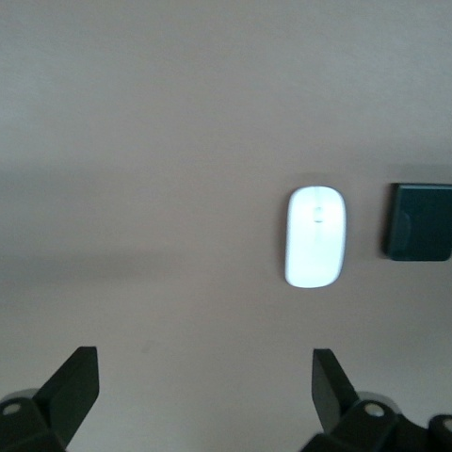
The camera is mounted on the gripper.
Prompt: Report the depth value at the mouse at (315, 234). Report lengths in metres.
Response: The camera is 0.367 m from the mouse at (315, 234).

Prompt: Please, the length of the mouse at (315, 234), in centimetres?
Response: Around 10.8 cm long.

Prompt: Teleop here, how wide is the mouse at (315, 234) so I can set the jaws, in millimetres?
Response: 60 mm or so.

